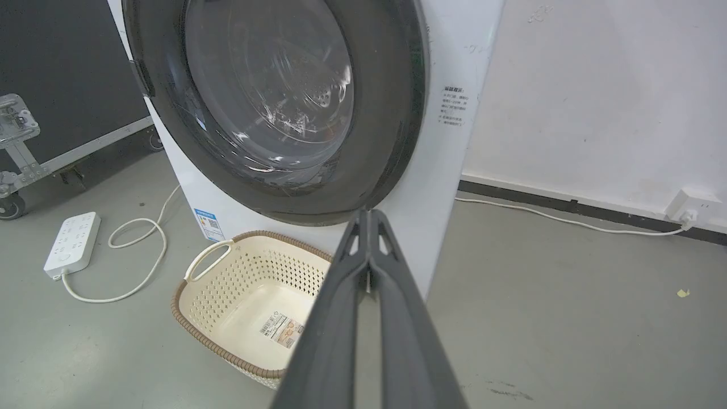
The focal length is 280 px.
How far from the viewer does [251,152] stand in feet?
1.693

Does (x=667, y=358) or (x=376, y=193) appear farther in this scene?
(x=667, y=358)

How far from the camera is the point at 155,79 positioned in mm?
454

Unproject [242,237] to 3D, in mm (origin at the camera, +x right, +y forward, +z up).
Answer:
(-262, 610, -74)

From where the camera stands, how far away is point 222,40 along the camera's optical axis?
433mm

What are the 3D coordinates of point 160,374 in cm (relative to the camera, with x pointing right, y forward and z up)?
(-39.4, 52.6, -33.5)

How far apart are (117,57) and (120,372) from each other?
105.5 centimetres

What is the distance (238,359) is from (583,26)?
0.995 m

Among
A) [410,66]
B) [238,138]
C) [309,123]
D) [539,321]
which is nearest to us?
[410,66]

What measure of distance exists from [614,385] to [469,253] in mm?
390

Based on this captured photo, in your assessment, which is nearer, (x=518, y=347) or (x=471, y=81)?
(x=471, y=81)

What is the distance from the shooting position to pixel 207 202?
2.172ft

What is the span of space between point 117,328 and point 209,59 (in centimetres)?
61.2

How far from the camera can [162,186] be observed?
3.403 feet

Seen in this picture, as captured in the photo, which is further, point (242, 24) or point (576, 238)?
point (576, 238)

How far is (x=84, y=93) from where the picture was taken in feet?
2.956

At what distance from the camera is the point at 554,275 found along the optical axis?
71.5cm

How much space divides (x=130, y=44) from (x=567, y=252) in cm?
108.6

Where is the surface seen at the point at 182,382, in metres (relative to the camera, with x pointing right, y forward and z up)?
(-0.344, 0.516, -0.342)

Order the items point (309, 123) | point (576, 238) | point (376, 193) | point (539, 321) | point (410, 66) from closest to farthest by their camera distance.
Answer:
point (410, 66) → point (376, 193) → point (309, 123) → point (539, 321) → point (576, 238)

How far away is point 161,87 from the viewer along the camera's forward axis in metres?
0.461

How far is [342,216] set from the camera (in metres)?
0.457

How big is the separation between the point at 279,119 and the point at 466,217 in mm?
660
